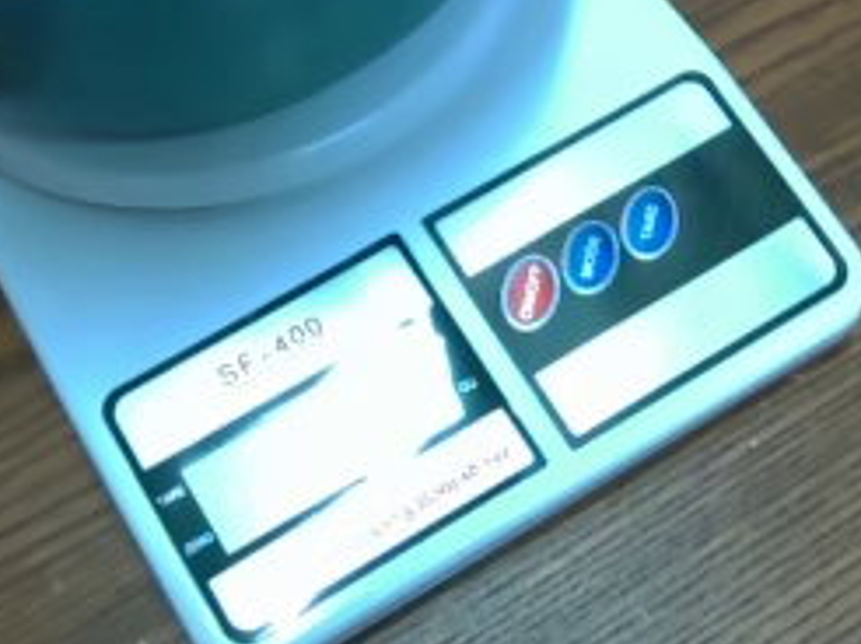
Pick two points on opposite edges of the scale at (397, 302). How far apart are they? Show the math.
True size ~ 15.0 cm
Edge pixels: (58, 388), (690, 32)
Size in the image = sqrt((690 - 58)**2 + (388 - 32)**2) = 725 px
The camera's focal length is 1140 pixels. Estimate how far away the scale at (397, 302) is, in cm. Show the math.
Depth = focal length * true size / size in the image = 1140 * 15.0 / 725 = 23.6 cm
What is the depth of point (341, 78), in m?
0.204
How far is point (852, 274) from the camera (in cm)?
22.8
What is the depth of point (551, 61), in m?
0.240
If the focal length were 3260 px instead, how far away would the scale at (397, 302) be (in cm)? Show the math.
Depth = focal length * true size / size in the image = 3260 * 15.0 / 725 = 67.4 cm
